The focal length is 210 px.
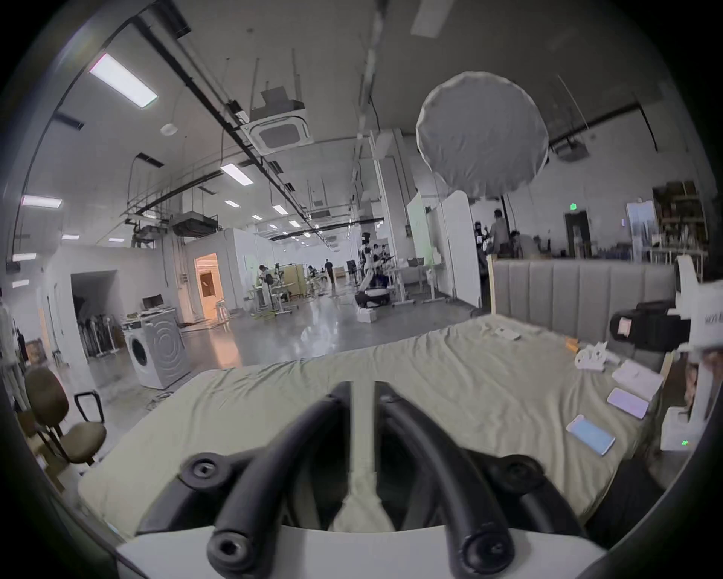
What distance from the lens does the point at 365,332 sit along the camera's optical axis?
2.994m

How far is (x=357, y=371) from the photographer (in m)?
0.920

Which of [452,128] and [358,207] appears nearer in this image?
[452,128]

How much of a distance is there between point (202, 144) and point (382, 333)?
6.639 m

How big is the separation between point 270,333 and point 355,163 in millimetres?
6242

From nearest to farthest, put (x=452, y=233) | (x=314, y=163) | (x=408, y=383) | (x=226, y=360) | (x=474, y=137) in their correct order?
(x=408, y=383) → (x=474, y=137) → (x=226, y=360) → (x=452, y=233) → (x=314, y=163)

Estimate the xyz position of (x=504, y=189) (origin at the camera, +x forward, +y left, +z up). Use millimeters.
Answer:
(1118, -940, 671)

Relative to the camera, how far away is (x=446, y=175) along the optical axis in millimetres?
1232

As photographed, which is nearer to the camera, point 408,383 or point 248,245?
point 408,383

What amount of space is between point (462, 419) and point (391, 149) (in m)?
7.159

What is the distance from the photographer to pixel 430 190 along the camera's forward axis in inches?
246.26

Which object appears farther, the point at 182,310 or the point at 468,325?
the point at 182,310

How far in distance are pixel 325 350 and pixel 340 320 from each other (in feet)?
4.546

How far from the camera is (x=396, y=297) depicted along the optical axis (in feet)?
15.708

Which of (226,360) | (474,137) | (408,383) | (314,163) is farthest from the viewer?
(314,163)

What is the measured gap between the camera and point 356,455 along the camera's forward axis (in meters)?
0.438

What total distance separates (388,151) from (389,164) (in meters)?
0.470

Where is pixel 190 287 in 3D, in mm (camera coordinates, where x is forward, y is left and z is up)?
(6079, 6132, 103)

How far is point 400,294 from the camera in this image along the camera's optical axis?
4733 millimetres

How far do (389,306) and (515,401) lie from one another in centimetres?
382.1

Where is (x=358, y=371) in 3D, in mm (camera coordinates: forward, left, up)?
(909, 15, -362)

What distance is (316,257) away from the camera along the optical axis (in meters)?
7.642

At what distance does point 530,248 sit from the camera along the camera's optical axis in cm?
285.9
